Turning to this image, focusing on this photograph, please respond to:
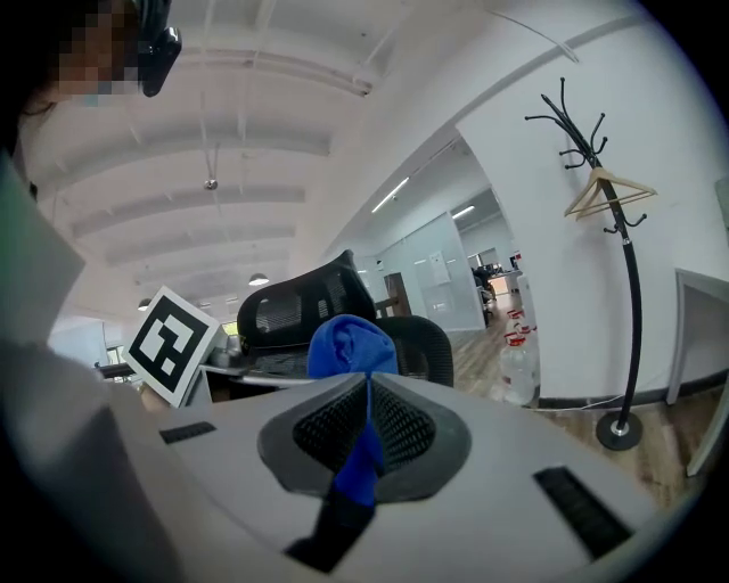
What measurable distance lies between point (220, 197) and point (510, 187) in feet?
13.569

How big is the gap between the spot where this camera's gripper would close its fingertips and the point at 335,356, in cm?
5.1

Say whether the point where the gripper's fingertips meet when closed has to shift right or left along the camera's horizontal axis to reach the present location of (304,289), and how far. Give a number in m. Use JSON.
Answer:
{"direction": "left", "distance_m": 0.135}

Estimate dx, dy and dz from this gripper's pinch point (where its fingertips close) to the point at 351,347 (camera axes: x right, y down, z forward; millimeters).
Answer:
(-11, 4, 56)

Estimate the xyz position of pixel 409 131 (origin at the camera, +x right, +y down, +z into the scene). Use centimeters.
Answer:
(35.4, -140.5, 119.8)

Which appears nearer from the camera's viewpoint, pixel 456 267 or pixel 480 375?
pixel 480 375

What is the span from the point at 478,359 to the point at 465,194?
2714 mm

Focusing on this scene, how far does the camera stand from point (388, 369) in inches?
6.34

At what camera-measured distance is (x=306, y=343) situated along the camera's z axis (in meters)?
0.330

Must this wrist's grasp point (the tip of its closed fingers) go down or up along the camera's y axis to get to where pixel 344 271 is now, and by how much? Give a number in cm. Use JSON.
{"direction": "up", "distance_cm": 8.1}

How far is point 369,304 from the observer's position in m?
0.242

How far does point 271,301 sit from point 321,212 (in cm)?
295.9

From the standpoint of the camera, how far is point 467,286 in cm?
305.3

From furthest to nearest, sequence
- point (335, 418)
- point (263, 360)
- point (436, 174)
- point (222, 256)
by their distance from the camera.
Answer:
point (222, 256) > point (436, 174) > point (263, 360) > point (335, 418)

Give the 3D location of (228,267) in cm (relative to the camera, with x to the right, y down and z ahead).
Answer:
(-417.6, -66.4, 426.4)

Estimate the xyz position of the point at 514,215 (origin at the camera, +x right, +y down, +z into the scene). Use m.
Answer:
(0.882, -0.450, 0.824)

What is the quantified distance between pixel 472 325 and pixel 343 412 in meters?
3.678

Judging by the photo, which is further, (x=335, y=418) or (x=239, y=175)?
(x=239, y=175)

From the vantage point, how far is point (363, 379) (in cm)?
9.8

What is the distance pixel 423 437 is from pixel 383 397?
0.034 m

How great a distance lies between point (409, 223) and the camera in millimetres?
3715

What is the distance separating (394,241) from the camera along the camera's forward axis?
421.1 cm

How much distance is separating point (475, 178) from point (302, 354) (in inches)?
138.04

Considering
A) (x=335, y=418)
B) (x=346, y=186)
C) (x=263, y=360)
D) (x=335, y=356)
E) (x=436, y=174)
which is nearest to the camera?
(x=335, y=418)

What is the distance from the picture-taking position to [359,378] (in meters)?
0.097

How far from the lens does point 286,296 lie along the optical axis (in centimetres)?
37.9

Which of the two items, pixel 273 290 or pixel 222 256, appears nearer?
pixel 273 290
